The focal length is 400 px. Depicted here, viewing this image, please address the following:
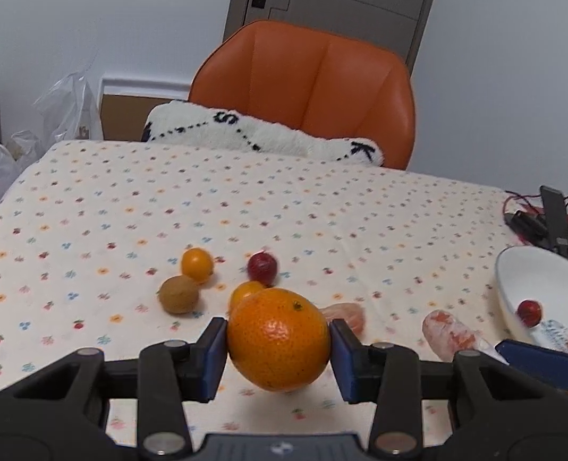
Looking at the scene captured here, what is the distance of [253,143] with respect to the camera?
0.746 meters

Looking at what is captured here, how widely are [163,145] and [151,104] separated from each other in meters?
1.175

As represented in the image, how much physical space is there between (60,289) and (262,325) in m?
0.183

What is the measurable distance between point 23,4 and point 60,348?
1.696 meters

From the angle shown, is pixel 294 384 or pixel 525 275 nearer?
pixel 294 384

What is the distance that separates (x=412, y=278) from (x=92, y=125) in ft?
4.742

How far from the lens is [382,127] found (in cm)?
76.3

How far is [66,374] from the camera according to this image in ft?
0.283

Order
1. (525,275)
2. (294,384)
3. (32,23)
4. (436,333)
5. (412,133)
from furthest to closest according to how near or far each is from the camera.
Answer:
1. (32,23)
2. (412,133)
3. (525,275)
4. (436,333)
5. (294,384)

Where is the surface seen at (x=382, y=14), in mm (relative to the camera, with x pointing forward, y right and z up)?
(1546, 442, 970)

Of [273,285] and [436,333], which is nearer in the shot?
[436,333]

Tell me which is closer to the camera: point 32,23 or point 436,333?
point 436,333

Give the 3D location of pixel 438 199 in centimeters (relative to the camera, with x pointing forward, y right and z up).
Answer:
(52.1, 21.4, 4.3)

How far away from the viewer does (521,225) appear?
50.3cm

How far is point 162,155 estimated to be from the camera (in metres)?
0.453

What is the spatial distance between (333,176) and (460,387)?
0.433 m

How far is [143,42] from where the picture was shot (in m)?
1.427

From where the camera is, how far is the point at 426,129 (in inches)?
63.30

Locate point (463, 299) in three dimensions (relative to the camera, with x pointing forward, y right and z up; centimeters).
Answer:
(33.5, 16.5, -6.3)

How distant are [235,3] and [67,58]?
74.1cm

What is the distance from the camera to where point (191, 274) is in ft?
0.899

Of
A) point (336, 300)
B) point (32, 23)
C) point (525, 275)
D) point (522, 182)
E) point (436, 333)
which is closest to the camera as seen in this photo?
point (436, 333)

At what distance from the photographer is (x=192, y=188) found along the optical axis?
40.1 centimetres
